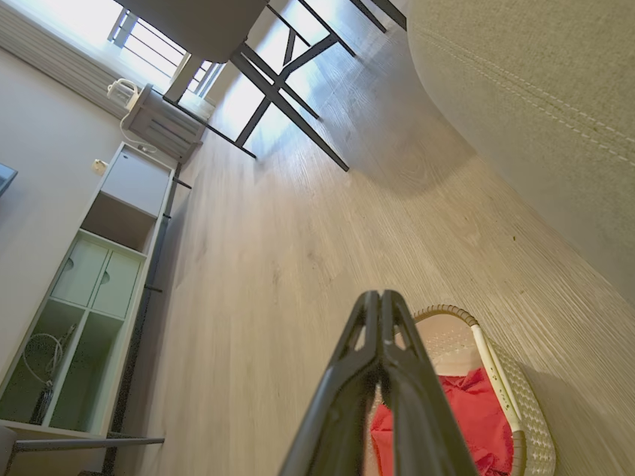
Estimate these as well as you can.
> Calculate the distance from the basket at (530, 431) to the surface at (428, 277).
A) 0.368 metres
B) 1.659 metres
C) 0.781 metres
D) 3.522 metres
A
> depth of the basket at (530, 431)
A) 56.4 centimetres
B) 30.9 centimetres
B
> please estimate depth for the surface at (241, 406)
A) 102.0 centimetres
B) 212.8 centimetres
A
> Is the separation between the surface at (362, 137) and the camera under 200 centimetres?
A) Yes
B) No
A
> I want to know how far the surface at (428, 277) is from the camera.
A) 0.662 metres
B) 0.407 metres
A
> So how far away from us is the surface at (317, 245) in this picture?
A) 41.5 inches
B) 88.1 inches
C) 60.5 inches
A
